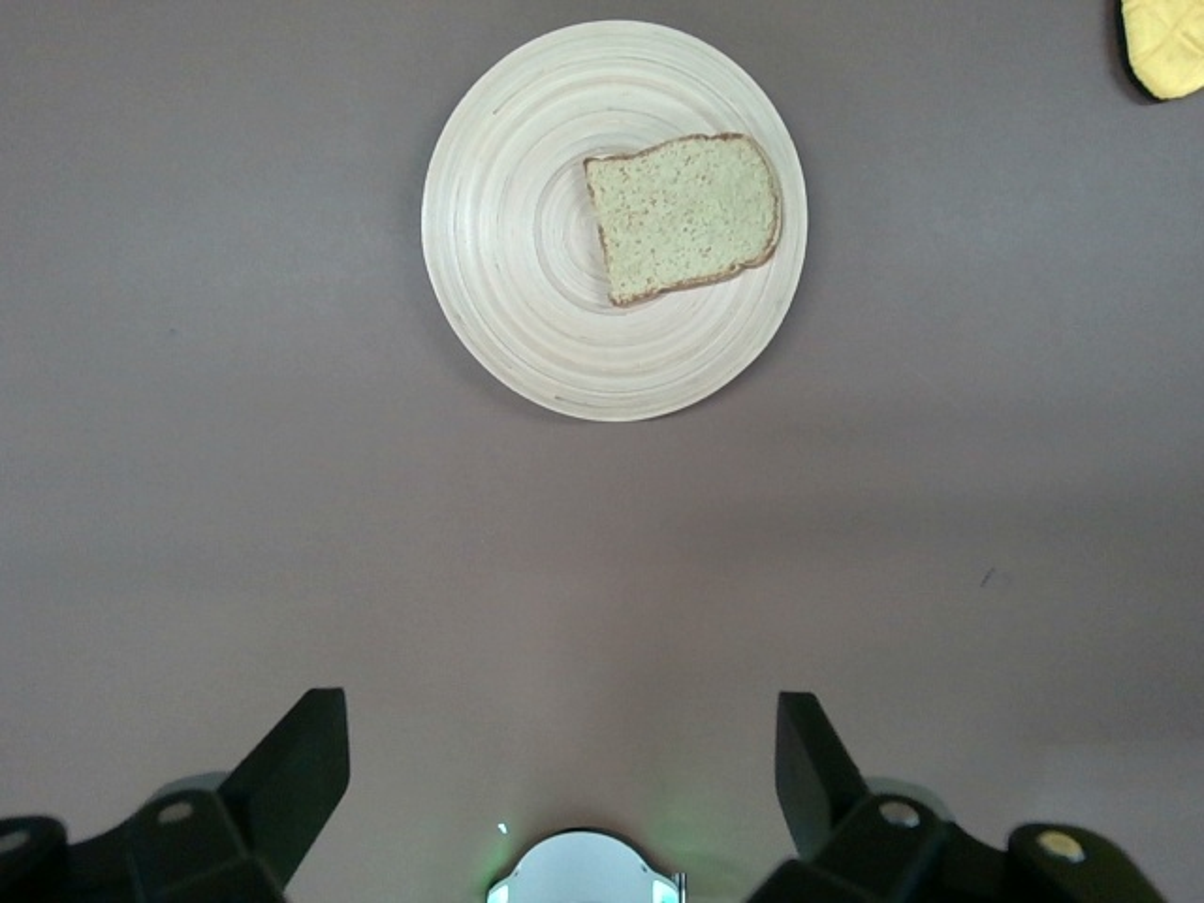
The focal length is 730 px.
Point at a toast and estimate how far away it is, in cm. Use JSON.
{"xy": [683, 219], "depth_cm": 57.9}
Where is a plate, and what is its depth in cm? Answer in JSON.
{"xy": [508, 226], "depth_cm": 59.7}
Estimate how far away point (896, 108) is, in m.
0.59
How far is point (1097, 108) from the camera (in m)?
0.58
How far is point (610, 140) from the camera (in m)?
0.59
